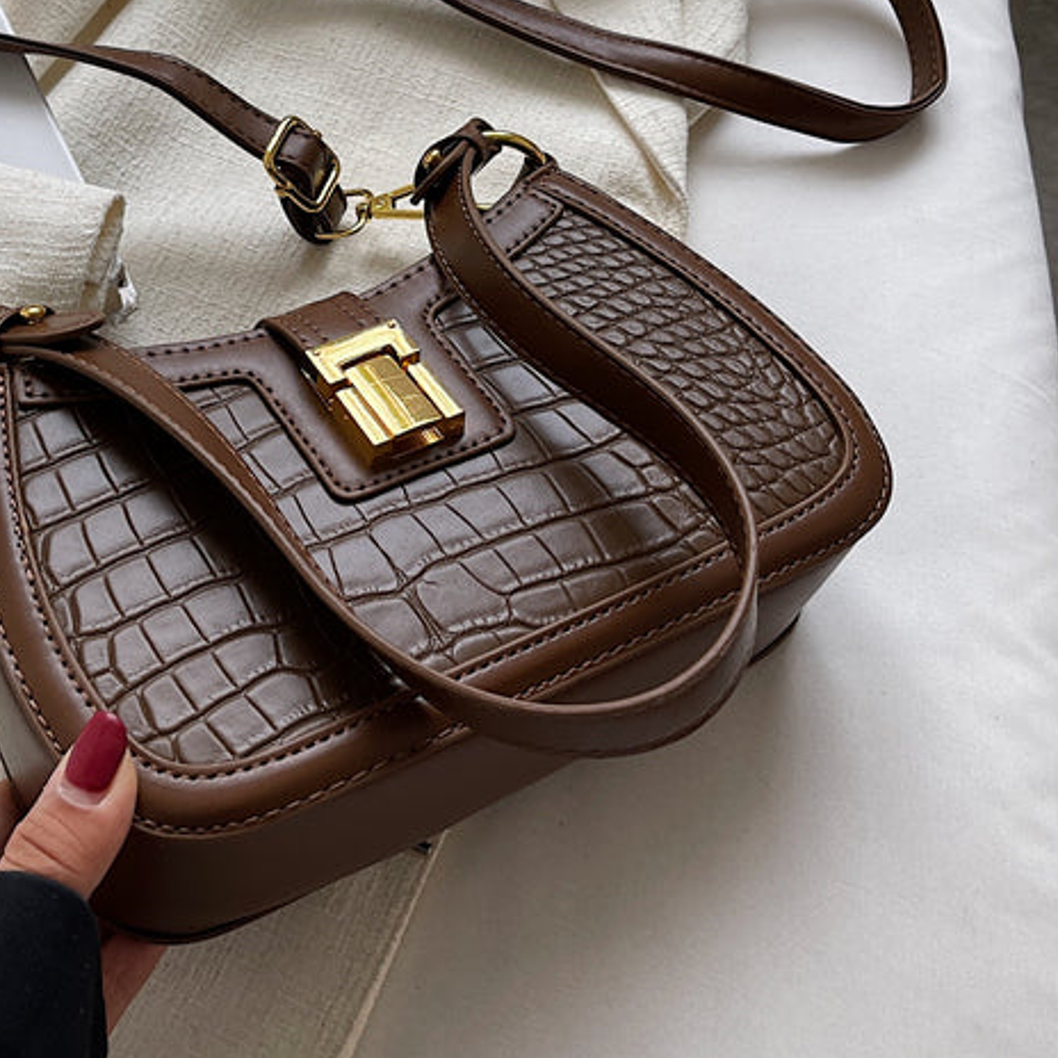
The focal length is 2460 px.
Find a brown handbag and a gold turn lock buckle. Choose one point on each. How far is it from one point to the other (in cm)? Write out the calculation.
Brown handbag: at (368, 432), depth ≈ 56.8 cm
Gold turn lock buckle: at (384, 391), depth ≈ 57.6 cm
Offset across the image ≈ 1.0 cm
Depth offset = 57.6 - 56.8 = 0.8 cm
Distance = √(offset across the image² + depth offset²) = √(1.0² + 0.8²) = 1.3 cm
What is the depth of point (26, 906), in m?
0.524
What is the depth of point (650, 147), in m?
0.678
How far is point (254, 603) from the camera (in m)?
0.549
